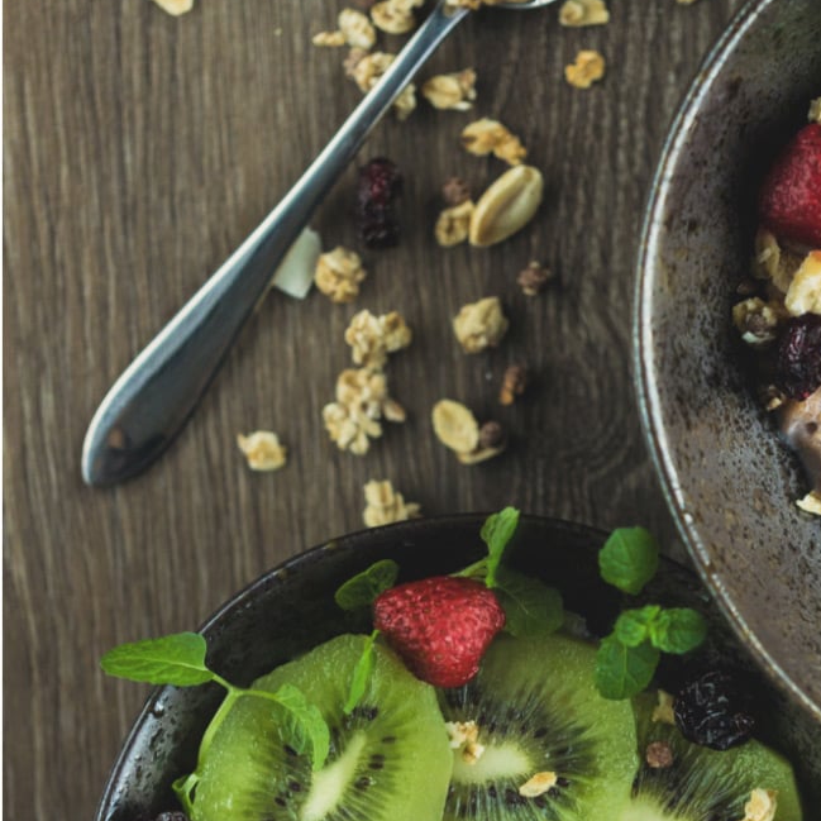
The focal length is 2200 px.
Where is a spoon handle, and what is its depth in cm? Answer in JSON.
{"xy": [232, 295], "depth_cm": 42.3}
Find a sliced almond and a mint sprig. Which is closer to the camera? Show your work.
Sliced almond: at (506, 205), depth ≈ 42.1 cm
Mint sprig: at (195, 672), depth ≈ 38.0 cm
Comparison: 38.0 < 42.1
Answer: mint sprig
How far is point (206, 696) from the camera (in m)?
0.395
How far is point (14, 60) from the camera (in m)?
0.433
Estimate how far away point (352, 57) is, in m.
0.424
